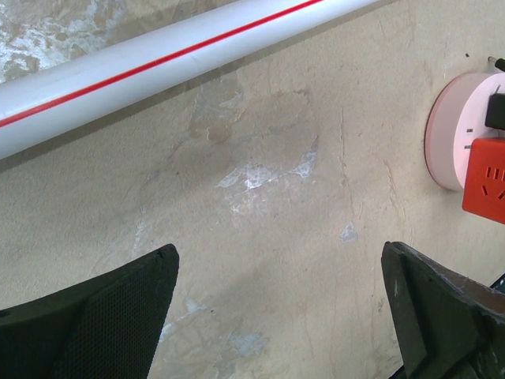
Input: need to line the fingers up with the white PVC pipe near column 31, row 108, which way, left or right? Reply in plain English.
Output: In the photo, the white PVC pipe near column 31, row 108 is found to the left of the gripper.
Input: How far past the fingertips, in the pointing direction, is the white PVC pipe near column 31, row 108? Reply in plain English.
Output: Ignoring sideways offset, the white PVC pipe near column 31, row 108 is ahead of the fingertips along the gripper's axis by 3.2 centimeters.
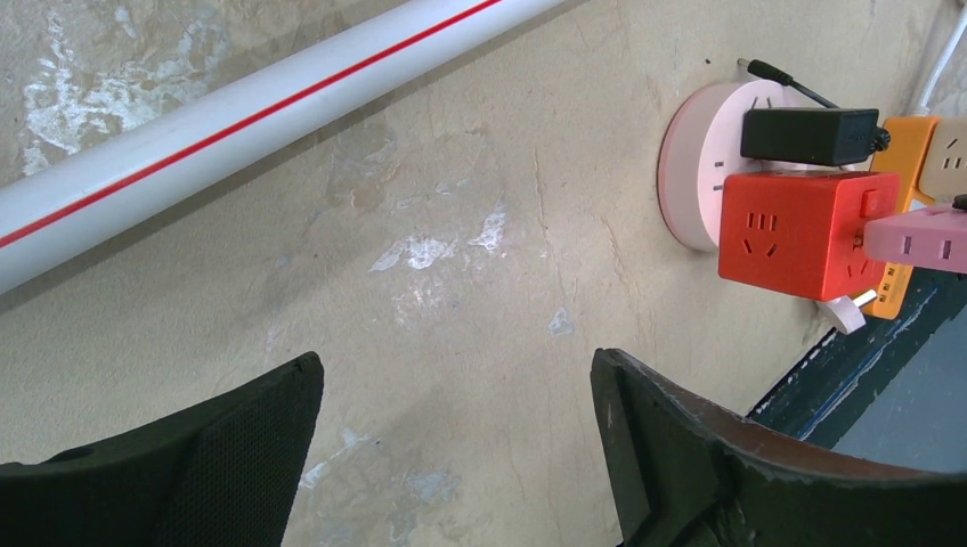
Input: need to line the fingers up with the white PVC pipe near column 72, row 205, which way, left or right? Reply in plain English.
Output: In the photo, the white PVC pipe near column 72, row 205 is found to the left of the gripper.
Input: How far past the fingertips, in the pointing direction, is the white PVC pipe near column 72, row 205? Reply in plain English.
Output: Ignoring sideways offset, the white PVC pipe near column 72, row 205 is ahead of the fingertips along the gripper's axis by 2.9 centimeters.
